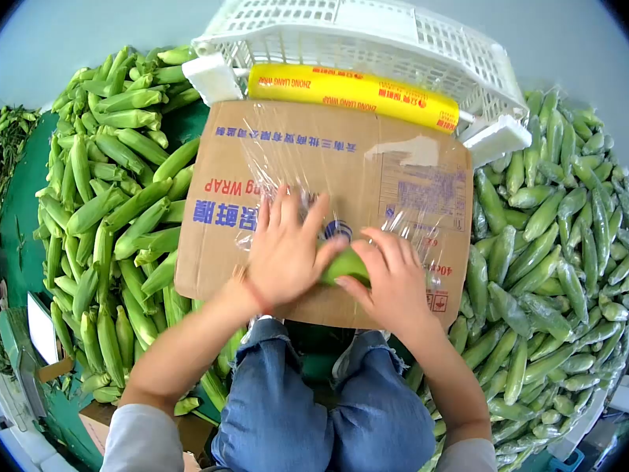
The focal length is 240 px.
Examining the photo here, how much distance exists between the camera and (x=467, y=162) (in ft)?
1.240

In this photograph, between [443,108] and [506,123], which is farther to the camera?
[443,108]

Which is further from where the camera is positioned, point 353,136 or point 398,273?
point 353,136

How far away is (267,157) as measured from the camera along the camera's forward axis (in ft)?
1.180

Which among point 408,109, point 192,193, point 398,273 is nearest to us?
point 398,273

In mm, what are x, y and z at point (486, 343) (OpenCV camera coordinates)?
(507, 314, 526)

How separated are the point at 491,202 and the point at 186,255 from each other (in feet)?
2.286

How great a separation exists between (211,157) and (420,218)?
0.352 metres

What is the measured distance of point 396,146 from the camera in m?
0.370

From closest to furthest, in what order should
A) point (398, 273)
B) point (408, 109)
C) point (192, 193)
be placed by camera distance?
point (398, 273) < point (192, 193) < point (408, 109)

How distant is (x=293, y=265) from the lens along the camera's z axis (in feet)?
0.873

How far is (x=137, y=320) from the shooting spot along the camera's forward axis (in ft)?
1.497

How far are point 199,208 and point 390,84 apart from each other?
15.88 inches

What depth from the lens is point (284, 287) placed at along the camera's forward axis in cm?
26.0

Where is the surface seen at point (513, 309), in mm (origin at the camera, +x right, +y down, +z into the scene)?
(512, 189, 442)

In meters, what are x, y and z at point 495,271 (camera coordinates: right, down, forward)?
(0.452, 0.088, 0.479)

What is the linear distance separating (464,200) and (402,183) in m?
0.130

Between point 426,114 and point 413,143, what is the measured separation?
0.086 m

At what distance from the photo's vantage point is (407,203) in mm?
367

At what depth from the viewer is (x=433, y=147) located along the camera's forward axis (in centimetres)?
37.2

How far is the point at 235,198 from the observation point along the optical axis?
0.352 m

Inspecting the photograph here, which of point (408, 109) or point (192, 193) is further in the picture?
point (408, 109)

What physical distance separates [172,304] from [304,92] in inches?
21.14
